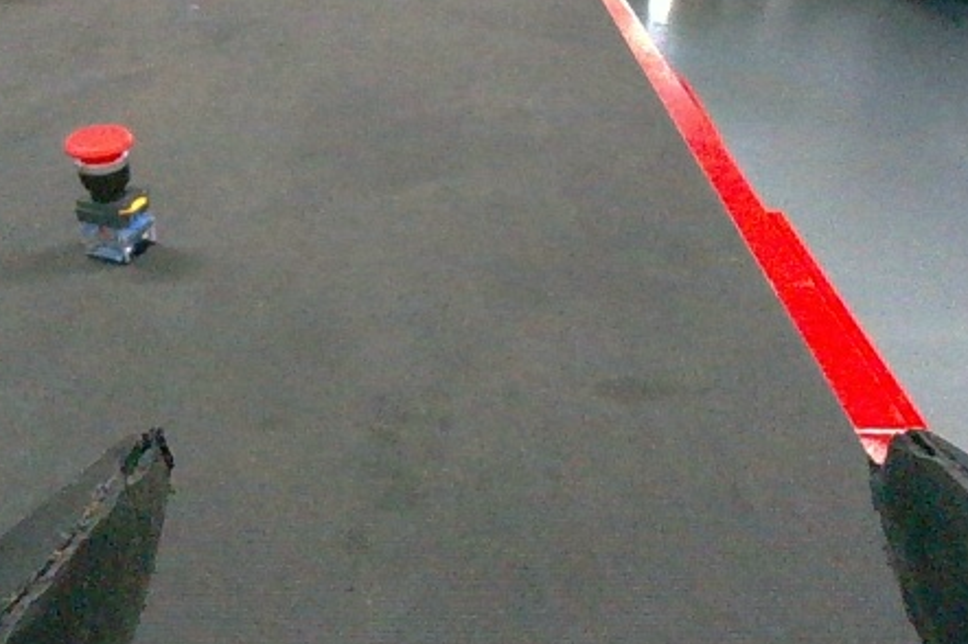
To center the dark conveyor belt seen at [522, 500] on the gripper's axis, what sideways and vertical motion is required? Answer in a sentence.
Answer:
Translate 1.0 inches right and 8.3 inches down.
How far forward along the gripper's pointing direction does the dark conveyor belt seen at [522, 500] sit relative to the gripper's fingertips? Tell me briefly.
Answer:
Approx. 7.9 inches.
